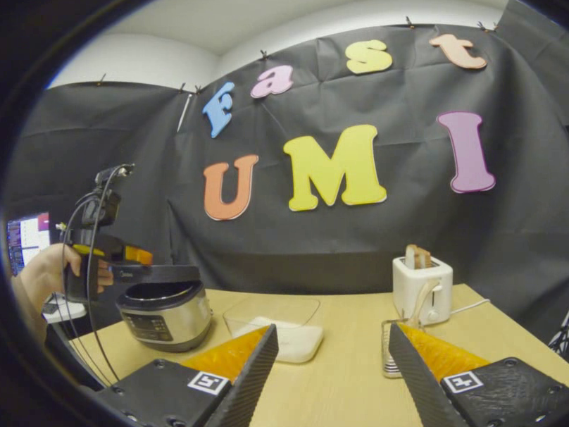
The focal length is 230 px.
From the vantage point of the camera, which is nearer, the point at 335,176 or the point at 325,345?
the point at 325,345

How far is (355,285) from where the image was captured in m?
0.753

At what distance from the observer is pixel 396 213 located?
25.94 inches

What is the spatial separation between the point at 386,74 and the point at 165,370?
103.6 centimetres

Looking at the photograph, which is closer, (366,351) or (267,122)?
(366,351)

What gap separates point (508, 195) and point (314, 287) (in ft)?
2.590

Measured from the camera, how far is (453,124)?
535mm

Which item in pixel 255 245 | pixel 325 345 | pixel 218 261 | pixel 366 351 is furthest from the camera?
pixel 218 261

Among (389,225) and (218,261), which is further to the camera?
(218,261)

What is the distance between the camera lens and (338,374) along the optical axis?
1.049 feet

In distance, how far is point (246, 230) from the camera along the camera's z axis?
0.947m

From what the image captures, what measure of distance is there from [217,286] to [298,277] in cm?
46.6

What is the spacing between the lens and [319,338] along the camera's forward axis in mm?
447

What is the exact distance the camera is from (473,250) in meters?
0.558

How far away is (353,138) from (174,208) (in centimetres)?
94.8

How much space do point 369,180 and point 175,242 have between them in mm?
1037

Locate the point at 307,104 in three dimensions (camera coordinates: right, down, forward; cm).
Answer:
(7.0, -50.7, 85.1)

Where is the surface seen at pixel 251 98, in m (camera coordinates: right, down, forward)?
(-0.185, -0.640, 1.004)

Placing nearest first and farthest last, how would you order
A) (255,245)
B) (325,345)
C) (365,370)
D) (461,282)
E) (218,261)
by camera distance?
(365,370), (325,345), (461,282), (255,245), (218,261)

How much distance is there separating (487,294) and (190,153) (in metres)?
1.529

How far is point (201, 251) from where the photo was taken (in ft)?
3.557

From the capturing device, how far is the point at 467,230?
0.559 m

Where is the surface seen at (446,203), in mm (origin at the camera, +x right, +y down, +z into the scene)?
(480, -50, 578)
